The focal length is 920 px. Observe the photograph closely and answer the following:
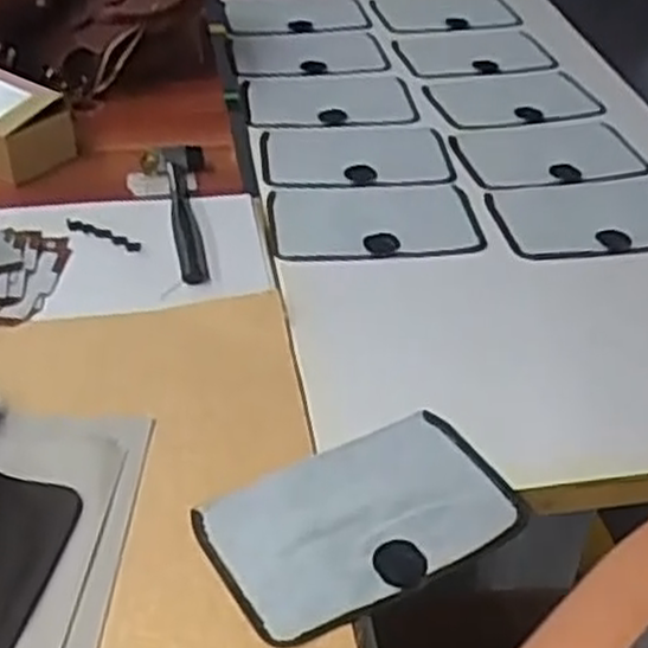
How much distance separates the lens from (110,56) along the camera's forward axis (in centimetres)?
114.5

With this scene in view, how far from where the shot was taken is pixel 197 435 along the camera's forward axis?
75.1cm

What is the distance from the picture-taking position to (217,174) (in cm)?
103.5

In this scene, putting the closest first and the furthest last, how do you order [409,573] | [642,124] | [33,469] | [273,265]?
[409,573], [33,469], [273,265], [642,124]

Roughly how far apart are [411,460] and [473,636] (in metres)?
0.50

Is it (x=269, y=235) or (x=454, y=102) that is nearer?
(x=269, y=235)

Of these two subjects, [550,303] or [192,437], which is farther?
[550,303]

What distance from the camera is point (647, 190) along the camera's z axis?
3.439 feet

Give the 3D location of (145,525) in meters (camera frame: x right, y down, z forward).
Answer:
(-0.129, 0.145, 0.672)

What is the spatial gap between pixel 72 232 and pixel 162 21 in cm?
33.9

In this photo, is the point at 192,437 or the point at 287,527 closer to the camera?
the point at 287,527

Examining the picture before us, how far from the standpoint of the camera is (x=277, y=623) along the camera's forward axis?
59.8 centimetres

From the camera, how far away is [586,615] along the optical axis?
35.3 cm

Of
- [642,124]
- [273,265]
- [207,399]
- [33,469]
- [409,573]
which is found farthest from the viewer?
[642,124]

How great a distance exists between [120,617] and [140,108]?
2.276 feet

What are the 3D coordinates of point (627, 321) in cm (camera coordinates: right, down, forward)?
(32.3, -0.3, 97.1)

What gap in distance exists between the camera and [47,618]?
615 millimetres

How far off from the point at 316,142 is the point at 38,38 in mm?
370

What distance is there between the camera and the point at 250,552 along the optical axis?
0.64m

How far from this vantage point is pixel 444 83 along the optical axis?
124.5cm

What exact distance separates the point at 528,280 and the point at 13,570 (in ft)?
1.82

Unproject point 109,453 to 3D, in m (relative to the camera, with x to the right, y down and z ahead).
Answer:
(-0.165, 0.100, 0.722)

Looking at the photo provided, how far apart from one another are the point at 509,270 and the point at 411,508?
1.107 feet
